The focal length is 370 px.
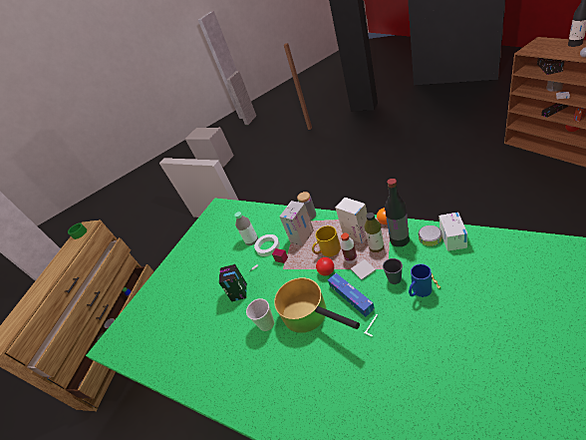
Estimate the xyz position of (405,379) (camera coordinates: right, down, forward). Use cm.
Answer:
(33.0, 47.0, 107.9)

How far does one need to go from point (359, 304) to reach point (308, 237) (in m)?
0.442

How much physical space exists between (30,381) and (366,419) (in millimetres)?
1884

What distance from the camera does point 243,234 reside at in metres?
1.643

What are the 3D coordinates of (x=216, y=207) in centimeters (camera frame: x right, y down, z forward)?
(-41.2, -6.9, 198.7)

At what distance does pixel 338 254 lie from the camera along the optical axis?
1497mm

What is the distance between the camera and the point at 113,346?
4.881 ft

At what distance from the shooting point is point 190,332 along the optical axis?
4.681ft

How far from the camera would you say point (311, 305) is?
4.440ft

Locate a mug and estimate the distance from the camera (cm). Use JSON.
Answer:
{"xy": [327, 245], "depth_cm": 146.0}

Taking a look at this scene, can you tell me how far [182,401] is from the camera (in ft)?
4.034

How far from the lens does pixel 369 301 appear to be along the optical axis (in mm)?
1254

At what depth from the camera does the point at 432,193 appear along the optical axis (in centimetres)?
271.0

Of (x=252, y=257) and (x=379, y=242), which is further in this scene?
(x=252, y=257)

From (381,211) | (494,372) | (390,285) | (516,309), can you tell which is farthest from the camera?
(381,211)

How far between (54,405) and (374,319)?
2231mm

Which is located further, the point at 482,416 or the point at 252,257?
the point at 252,257

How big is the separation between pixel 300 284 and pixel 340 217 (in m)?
0.321

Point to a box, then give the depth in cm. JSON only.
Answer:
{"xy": [351, 294], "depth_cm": 129.5}
